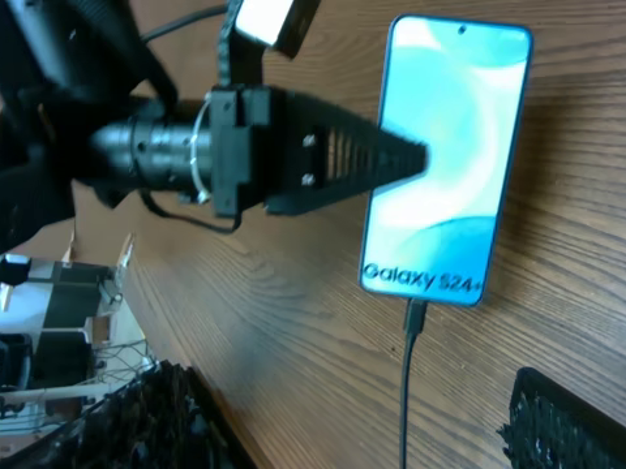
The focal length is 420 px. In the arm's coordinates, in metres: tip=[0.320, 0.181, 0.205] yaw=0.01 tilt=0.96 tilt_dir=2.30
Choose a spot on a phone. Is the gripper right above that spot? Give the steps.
Phone: pixel (457, 59)
Going straight down, the gripper lands at: (606, 356)
Error right in the picture ≈ -0.025 m
Error up in the picture ≈ 0.152 m
Picture right, in the arm's axes = (cos(yaw), sin(yaw)) = (cos(0.01), sin(0.01)) = (1.000, 0.010)
Picture up, in the arm's axes = (-sin(yaw), cos(yaw)) = (-0.010, 1.000)
Move = error right × picture right + error up × picture up = -0.025 × (1.000, 0.010) + 0.152 × (-0.010, 1.000) = (-0.027, 0.152) m
Target = tip + move = (0.320, 0.181) + (-0.027, 0.152) = (0.293, 0.333) m
Length of the move = √((-0.027)² + 0.152²) = 0.154 m
Lined up (within 0.02 m)? 0.154 ≥ 0.02, so no
